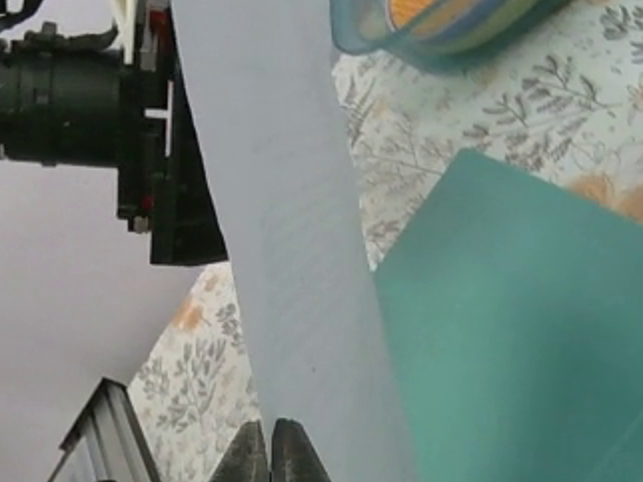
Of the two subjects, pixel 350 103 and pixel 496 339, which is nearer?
pixel 496 339

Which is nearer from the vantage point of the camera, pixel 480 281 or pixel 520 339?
pixel 520 339

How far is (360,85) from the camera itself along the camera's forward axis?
0.695 metres

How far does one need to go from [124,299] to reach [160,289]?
0.038 metres

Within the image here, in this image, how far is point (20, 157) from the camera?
365mm

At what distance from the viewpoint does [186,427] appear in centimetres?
63.9

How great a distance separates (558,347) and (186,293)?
49.3cm

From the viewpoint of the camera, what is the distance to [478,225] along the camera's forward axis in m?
0.482

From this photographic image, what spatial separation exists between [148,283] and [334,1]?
33.8 centimetres

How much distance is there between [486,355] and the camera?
422 mm

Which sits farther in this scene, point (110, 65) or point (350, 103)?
point (350, 103)

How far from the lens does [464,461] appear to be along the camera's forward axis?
39.6 cm

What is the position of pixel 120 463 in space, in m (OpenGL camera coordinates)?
(-0.186, -0.205, -0.702)

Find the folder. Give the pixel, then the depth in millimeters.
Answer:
[640,389], 343 millimeters

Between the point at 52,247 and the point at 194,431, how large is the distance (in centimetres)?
24.3

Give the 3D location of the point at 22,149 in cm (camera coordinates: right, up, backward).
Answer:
(-13.8, 4.2, -36.1)

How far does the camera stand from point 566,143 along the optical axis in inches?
18.12

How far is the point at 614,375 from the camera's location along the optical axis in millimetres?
356
